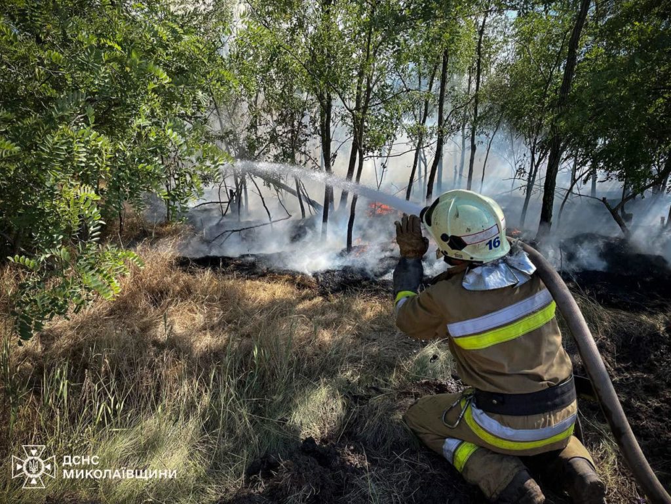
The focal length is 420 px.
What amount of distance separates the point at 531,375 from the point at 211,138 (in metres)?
6.27

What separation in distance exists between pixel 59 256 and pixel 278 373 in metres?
1.69

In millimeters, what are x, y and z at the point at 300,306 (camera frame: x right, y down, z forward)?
(-406, 627, 4836)

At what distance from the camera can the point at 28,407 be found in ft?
8.76

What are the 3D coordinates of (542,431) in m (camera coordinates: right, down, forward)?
(1.07, 0.93, 2.16)

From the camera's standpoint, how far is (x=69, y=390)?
2.92 metres

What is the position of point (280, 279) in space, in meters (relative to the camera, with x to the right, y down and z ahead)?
(-0.82, 0.41, 6.24)

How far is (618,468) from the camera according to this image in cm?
264

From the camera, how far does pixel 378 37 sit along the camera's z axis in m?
6.25

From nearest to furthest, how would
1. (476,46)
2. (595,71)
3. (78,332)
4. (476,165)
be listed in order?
(78,332) < (595,71) < (476,46) < (476,165)

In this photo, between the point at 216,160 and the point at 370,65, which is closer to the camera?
the point at 216,160

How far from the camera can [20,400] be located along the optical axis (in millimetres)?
2684

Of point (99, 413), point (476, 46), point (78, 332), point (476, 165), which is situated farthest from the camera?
point (476, 165)

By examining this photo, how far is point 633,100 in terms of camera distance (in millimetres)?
4758

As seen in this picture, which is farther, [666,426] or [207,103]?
[207,103]

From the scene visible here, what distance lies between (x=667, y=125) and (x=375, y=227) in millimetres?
5211

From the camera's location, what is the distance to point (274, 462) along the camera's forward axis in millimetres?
2473

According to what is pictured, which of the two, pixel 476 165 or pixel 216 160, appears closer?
pixel 216 160

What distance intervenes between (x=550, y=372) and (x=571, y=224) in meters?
12.0

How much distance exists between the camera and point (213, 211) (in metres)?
12.1

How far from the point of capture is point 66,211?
7.43 feet

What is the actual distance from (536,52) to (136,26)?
8.20m

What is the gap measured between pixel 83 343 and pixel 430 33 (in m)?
5.73
